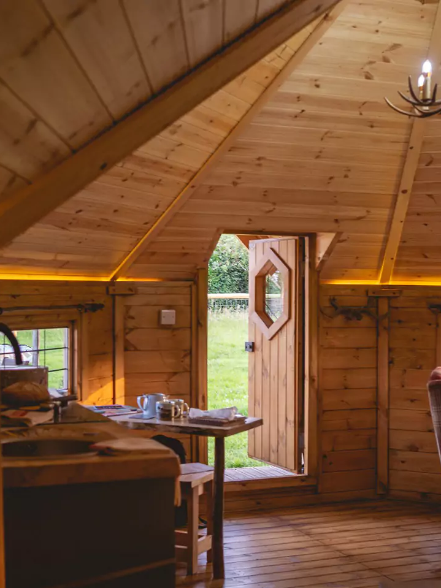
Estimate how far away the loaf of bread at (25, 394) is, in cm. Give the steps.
Edge pixels: (0, 396), (49, 392)
True size: about 22.0 cm
Apparent size = sqrt((49 - 0)^2 + (396 - 392)^2) = 49 px
Focal length: about 670 px
Distance = focal length * true size / apparent size = 670 * 22.0 / 49 = 300.8 cm
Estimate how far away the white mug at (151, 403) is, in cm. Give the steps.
Edge pixels: (137, 398), (166, 398)
True size: about 16.9 cm
Apparent size = 166 - 137 = 29 px
Distance = focal length * true size / apparent size = 670 * 16.9 / 29 = 390.4 cm
